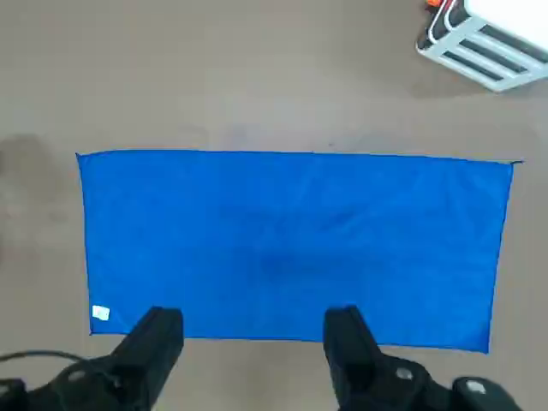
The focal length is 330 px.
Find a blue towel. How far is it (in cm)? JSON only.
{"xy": [252, 241], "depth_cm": 58.9}
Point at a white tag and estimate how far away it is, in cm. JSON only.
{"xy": [99, 312], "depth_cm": 61.8}
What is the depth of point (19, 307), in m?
0.628
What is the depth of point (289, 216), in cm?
58.0
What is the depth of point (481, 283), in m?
0.586
